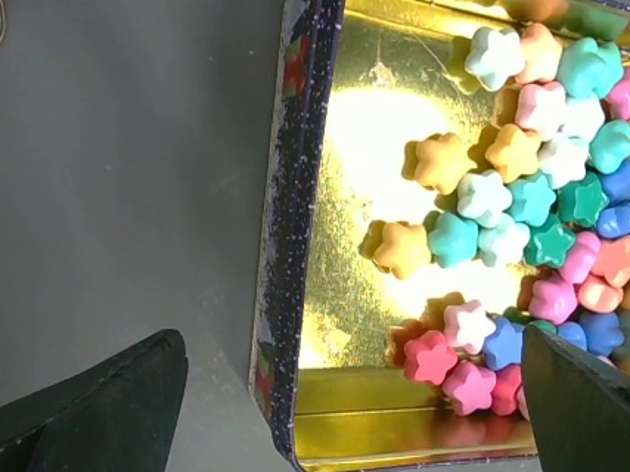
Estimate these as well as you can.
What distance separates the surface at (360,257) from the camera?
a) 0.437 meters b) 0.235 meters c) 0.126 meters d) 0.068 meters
b)
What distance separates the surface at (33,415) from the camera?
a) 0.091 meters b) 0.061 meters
a)
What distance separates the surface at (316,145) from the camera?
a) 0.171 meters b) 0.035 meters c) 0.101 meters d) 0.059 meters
a)
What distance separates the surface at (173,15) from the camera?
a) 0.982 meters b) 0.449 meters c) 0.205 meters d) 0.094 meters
c)
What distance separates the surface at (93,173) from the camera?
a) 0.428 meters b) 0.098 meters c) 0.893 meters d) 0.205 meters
d)
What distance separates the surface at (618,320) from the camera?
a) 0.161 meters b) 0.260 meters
b)
